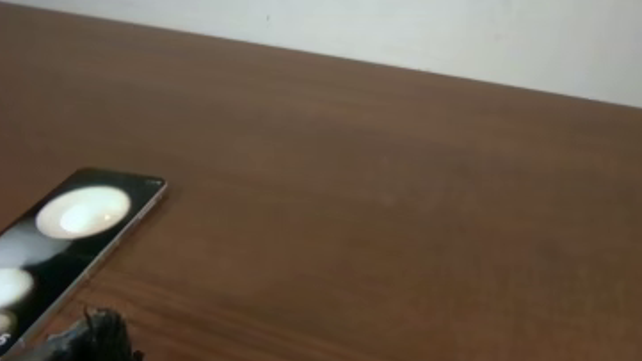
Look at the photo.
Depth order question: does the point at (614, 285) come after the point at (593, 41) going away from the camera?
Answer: no
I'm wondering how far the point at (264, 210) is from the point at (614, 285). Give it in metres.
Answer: 0.24
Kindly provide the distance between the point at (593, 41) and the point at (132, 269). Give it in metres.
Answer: 0.46
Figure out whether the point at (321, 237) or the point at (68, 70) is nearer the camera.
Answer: point at (321, 237)
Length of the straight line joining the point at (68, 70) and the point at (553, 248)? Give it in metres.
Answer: 0.51
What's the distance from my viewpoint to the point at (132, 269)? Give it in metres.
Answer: 0.38
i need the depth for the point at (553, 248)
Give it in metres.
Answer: 0.38
